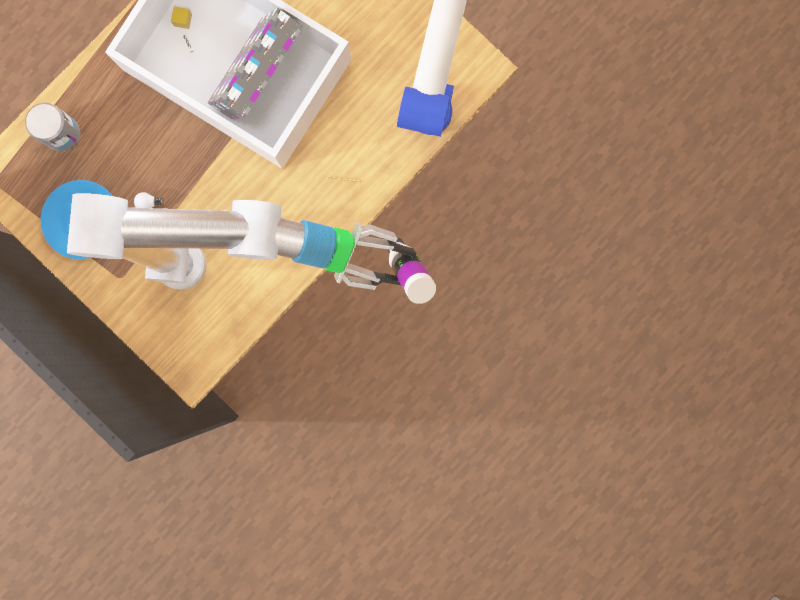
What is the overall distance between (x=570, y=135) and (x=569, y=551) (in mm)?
1194

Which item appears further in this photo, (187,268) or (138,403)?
(138,403)

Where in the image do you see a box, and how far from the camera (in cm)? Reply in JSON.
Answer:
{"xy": [255, 64], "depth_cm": 189.8}

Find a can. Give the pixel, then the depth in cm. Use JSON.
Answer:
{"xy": [52, 127], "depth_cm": 194.7}

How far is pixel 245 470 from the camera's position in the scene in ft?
9.626

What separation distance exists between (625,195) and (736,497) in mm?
918

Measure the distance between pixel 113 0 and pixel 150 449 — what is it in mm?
1634

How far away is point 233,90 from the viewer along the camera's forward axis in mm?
1892

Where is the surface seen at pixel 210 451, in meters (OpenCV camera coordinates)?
(-0.541, 0.433, 2.937)

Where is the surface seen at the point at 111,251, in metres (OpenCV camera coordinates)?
(-0.394, -0.066, 1.403)

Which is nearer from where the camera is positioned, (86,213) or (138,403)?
(86,213)

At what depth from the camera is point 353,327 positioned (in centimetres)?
295.6

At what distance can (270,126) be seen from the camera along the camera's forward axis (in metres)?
2.055

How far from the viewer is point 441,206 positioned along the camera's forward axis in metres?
2.974

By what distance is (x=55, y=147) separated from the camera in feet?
6.594

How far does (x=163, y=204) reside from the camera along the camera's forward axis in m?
2.034

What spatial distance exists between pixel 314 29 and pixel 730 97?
1530 millimetres

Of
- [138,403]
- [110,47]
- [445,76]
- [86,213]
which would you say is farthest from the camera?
[138,403]

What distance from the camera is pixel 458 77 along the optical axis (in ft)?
6.769
